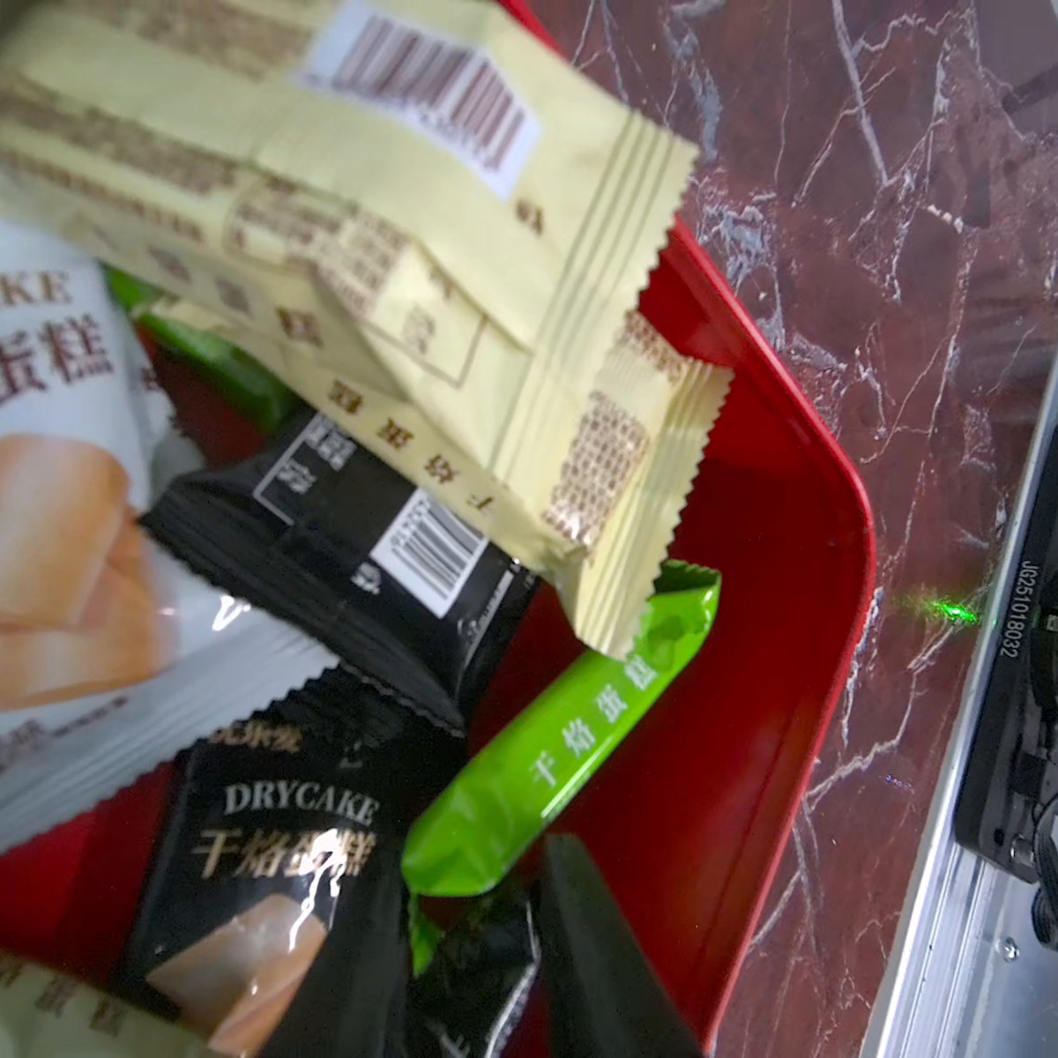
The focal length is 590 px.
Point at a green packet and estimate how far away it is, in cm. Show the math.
Location: (519, 780)
Edge pixels: (417, 895), (709, 569)
Span in the image = sqrt((709 - 417)^2 + (895 - 569)^2) = 438 px
Physical span ≈ 7.5 cm
Depth = focal length * physical span / span in the image = 590 * 7.5 / 438 = 10.1 cm
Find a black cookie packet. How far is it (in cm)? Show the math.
Location: (309, 531)
Edge pixels: (220, 470), (505, 648)
Span in the image = sqrt((505 - 220)^2 + (648 - 470)^2) = 336 px
Physical span ≈ 5.3 cm
Depth = focal length * physical span / span in the image = 590 * 5.3 / 336 = 9.3 cm
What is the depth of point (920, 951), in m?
0.249
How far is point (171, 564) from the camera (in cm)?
8.0
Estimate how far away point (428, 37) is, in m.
0.065
